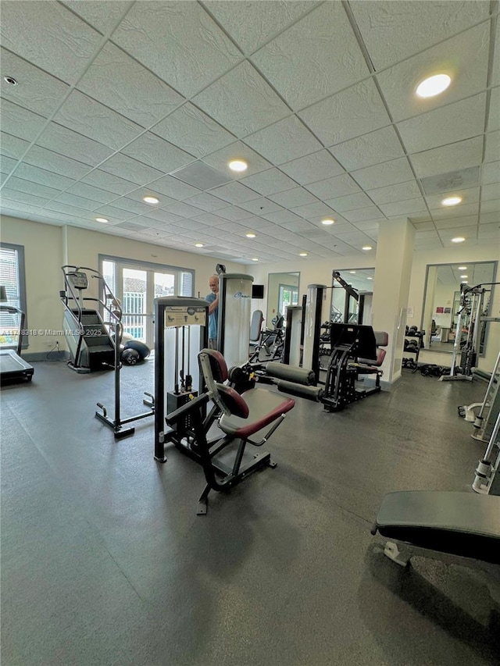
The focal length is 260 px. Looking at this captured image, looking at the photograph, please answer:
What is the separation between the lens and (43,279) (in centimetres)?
577

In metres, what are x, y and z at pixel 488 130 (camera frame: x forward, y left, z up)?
(2.24, -2.05, 1.74)

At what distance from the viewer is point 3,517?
166 cm

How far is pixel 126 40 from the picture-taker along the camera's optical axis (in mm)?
1590

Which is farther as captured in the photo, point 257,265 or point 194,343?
point 257,265

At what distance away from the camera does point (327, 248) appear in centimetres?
697

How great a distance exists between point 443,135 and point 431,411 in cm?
338

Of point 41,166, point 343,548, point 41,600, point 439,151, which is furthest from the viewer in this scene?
point 41,166

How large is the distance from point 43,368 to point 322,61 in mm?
6347

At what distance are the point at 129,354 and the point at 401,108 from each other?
5.72 meters

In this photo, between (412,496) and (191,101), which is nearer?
(412,496)

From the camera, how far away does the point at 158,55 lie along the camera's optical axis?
1674 millimetres

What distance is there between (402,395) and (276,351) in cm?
284

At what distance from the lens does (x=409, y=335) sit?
6387 mm

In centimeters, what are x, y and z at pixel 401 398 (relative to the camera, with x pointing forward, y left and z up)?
(436, -252, -109)

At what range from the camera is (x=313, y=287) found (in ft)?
15.0

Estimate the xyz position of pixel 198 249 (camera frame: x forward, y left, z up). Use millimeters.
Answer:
(7742, 1539, 2476)

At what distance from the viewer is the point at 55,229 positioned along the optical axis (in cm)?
590

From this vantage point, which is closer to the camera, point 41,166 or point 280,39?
point 280,39

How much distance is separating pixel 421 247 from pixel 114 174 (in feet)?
21.8

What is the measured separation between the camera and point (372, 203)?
12.8ft

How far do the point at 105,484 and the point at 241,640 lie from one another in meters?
1.40

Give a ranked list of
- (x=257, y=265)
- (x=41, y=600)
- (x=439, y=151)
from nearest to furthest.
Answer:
(x=41, y=600)
(x=439, y=151)
(x=257, y=265)
